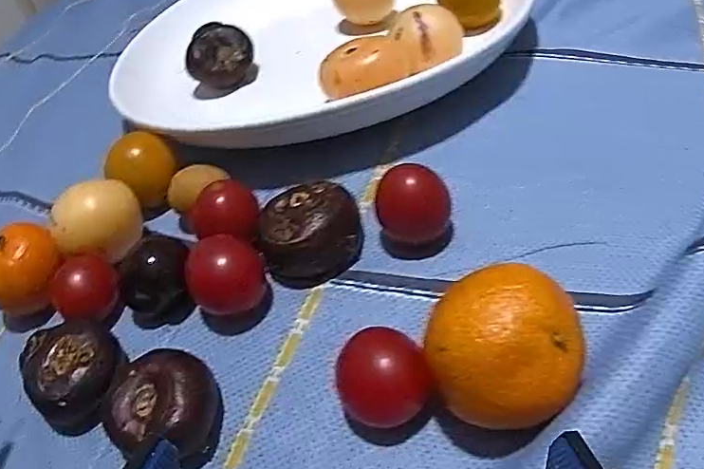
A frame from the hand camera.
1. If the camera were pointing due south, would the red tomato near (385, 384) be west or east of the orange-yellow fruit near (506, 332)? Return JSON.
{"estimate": "east"}
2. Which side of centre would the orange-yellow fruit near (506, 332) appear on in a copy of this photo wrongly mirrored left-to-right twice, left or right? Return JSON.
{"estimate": "right"}
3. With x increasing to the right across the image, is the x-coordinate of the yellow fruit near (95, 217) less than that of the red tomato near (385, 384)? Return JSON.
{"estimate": "yes"}
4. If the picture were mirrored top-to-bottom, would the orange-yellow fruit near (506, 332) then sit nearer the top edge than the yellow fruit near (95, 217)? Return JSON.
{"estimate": "yes"}
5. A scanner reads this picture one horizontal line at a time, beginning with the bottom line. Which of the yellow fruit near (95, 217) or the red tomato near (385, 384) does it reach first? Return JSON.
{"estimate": "the red tomato"}
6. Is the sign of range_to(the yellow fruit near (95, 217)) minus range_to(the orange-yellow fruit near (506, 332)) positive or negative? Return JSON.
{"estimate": "positive"}
